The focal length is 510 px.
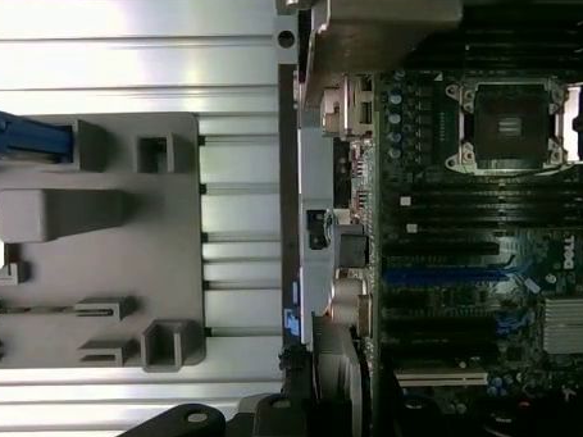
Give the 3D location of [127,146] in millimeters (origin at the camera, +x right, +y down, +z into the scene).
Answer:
(-132, -58, 412)

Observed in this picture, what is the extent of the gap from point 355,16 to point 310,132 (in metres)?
0.153

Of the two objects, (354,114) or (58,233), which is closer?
(354,114)

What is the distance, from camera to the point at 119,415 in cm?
43.2

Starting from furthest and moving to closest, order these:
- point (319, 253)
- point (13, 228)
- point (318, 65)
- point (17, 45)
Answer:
point (17, 45)
point (13, 228)
point (319, 253)
point (318, 65)

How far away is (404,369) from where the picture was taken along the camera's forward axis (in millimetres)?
401

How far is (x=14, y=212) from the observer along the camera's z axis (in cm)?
27.5

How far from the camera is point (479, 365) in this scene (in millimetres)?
400

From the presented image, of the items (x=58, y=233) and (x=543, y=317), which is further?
(x=543, y=317)

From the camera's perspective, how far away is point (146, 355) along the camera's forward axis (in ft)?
1.257

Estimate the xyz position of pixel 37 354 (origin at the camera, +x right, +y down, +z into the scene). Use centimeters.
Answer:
(-21.0, 11.3, 42.3)

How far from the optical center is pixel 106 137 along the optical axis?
41.2 cm

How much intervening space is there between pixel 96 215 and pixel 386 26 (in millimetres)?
308

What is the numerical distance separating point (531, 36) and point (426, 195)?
0.147 m

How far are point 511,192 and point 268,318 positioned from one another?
22.1cm

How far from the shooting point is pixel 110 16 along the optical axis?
0.411 metres

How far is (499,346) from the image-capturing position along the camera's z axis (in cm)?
39.9

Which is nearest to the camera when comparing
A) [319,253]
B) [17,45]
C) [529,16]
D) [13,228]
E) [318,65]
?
[318,65]

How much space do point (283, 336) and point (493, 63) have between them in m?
0.270

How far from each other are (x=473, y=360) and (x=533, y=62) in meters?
0.240

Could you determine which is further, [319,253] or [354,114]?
[319,253]

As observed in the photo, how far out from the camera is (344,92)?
130 millimetres

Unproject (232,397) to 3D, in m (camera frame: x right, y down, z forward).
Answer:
(-0.050, 0.152, 0.427)
